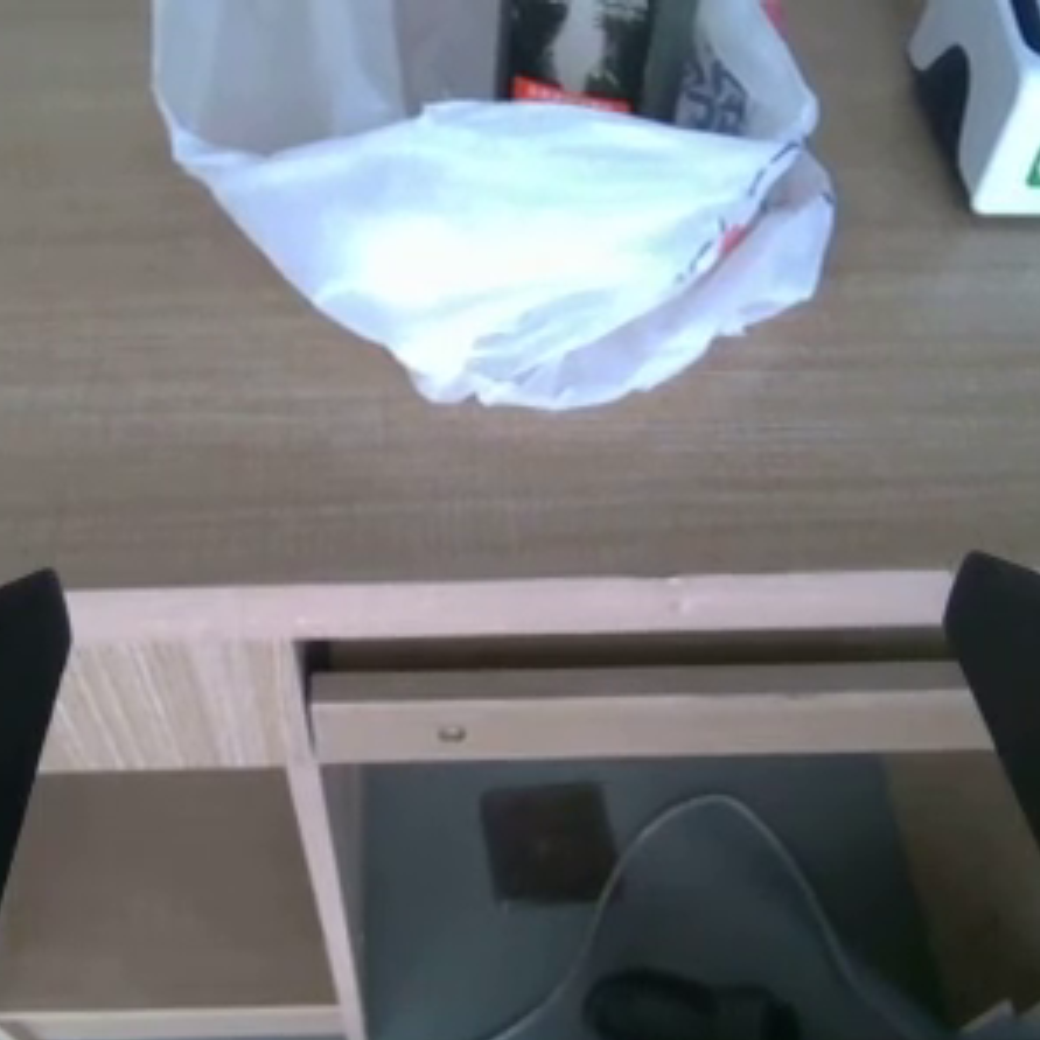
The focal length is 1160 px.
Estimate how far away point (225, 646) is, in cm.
38.9
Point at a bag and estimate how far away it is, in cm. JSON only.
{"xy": [541, 243], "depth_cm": 33.5}
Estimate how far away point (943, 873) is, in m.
0.927
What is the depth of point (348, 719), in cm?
43.5
